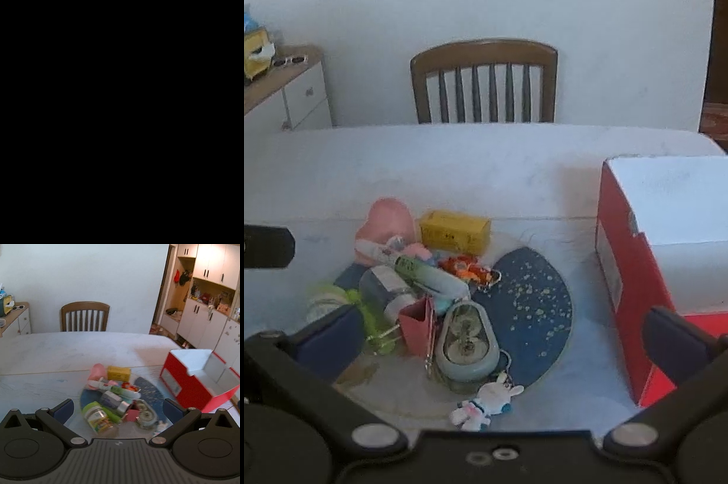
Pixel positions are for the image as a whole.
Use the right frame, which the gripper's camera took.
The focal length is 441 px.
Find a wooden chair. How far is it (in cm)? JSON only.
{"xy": [483, 82], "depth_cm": 139.8}
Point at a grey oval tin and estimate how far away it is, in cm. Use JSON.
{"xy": [467, 338], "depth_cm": 36.0}
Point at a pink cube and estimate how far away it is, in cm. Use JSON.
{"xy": [417, 324], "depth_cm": 33.6}
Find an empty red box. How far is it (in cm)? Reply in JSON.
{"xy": [640, 276], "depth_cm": 31.5}
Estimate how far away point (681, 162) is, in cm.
42.8
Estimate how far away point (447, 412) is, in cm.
31.3
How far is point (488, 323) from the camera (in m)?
0.373
